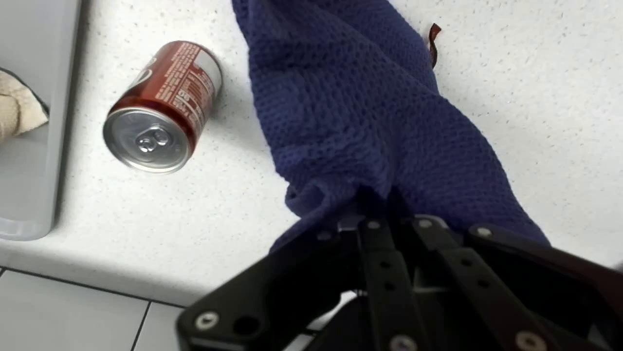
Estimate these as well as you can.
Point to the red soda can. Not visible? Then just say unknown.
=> (170, 97)
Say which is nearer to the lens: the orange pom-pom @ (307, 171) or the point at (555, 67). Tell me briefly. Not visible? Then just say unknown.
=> unknown
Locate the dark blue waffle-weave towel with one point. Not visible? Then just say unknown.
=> (340, 97)
